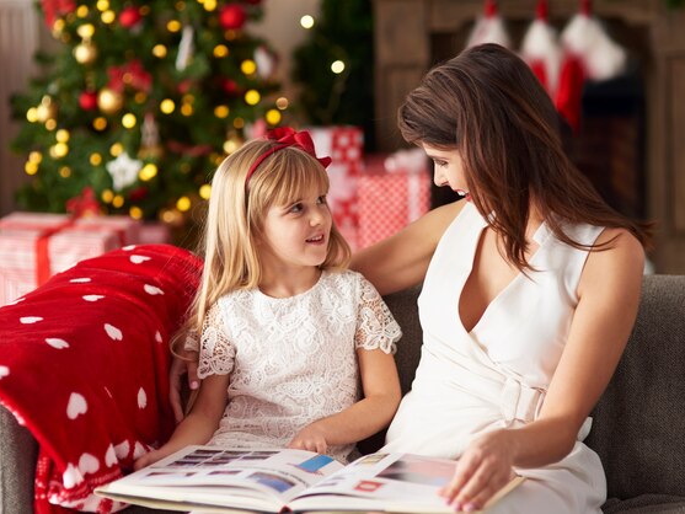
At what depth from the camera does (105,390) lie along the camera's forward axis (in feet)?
6.08

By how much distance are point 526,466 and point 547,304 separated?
311 millimetres

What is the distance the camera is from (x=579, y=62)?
16.3 feet

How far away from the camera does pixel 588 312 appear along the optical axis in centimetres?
176

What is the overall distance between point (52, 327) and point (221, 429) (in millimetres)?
347

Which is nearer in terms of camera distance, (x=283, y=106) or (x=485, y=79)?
(x=485, y=79)

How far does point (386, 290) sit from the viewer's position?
2199 millimetres

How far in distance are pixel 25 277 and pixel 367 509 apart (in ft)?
7.96

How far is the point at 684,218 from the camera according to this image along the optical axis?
205 inches

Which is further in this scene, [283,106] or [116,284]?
[283,106]

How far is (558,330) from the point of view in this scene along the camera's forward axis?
1.83 meters

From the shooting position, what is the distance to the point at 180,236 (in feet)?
15.5

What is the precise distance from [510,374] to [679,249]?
3.55 meters

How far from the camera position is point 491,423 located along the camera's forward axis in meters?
1.86

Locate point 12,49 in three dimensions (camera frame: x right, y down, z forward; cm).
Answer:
(-143, -90, 523)

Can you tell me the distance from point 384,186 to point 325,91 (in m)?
0.87

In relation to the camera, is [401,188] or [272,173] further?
[401,188]

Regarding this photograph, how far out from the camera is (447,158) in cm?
188

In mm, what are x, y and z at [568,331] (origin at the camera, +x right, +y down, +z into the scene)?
(343, 113, 1825)

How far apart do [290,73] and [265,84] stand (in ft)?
2.17

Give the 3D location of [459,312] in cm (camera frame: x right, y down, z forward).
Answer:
(19, 9, 195)
